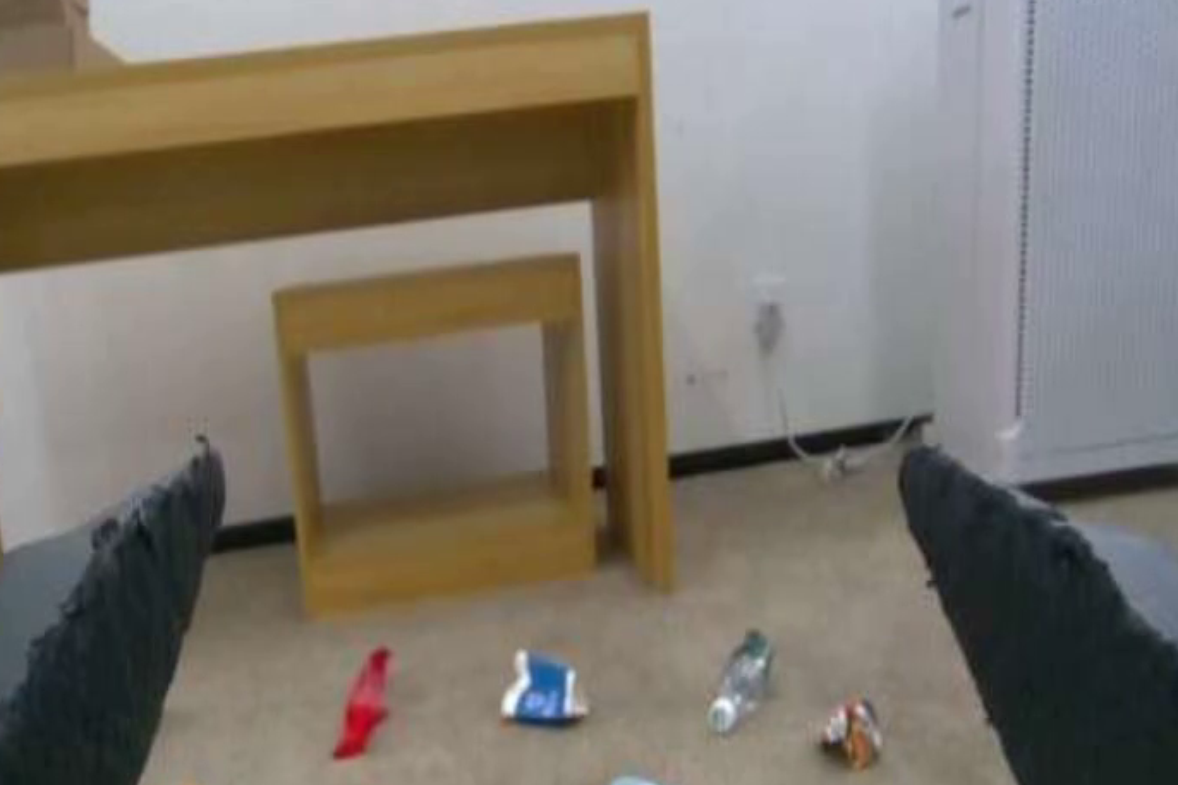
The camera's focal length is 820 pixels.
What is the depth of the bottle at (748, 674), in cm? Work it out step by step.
Real span ≈ 13.9 cm
Edge pixels: (727, 732), (763, 635)
Span in pixels = √((763 − 727)² + (732 − 635)²) = 103 px
Depth = focal length × real span / span in pixels = 820 × 13.9 / 103 = 110.7 cm
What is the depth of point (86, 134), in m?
1.27
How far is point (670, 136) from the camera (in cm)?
202.2
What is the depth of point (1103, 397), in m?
1.64
